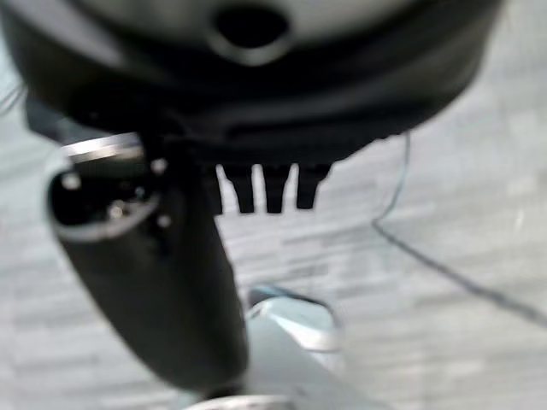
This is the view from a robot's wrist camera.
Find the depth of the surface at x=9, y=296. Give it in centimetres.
Approx. 75.6 centimetres.
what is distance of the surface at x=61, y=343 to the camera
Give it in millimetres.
Approx. 676 millimetres.
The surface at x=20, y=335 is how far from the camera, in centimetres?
Approx. 71.7 centimetres.
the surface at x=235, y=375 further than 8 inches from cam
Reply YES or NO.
NO.
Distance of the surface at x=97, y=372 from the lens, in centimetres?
Approx. 63.1 centimetres.
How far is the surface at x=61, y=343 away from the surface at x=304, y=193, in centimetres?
Approx. 86.4 centimetres.
